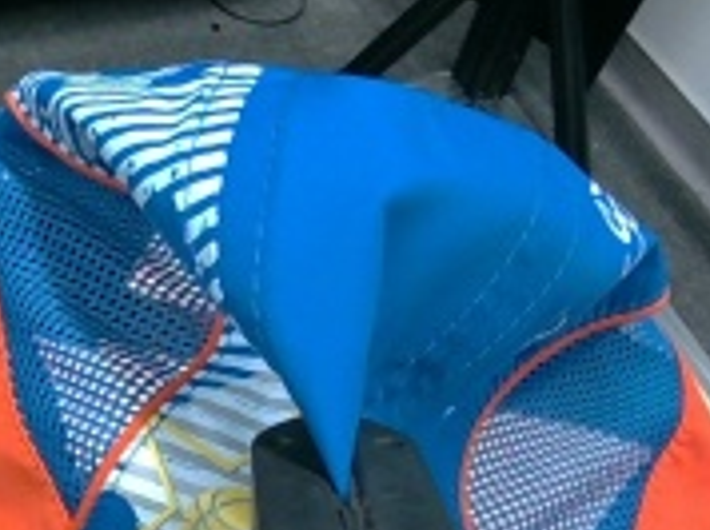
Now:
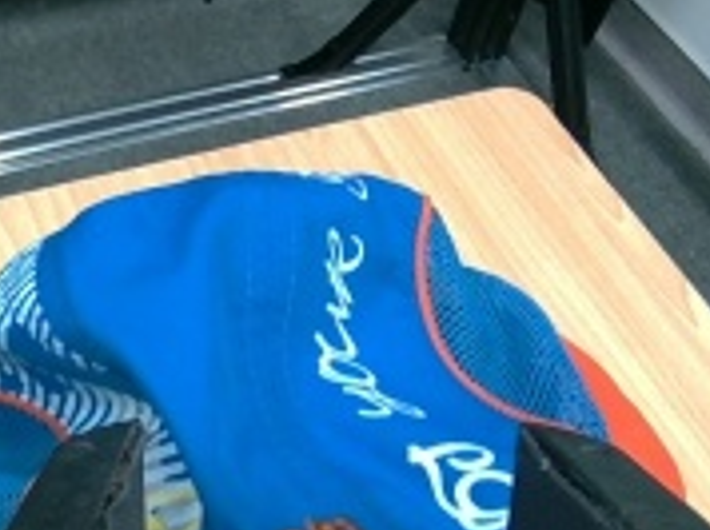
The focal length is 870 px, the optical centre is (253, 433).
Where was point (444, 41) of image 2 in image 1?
[449, 78]
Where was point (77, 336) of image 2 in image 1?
moved
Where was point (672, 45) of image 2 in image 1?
[675, 90]
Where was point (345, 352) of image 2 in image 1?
moved
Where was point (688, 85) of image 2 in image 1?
[689, 130]
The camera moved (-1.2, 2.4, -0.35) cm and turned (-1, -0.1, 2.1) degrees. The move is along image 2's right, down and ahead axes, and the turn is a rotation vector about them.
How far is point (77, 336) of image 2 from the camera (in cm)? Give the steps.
Same point in image 1: it moved, so can't triangulate
Depth ≈ 14.0 cm
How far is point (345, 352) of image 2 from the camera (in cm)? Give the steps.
Same point in image 1: it moved, so can't triangulate
Depth ≈ 16.4 cm
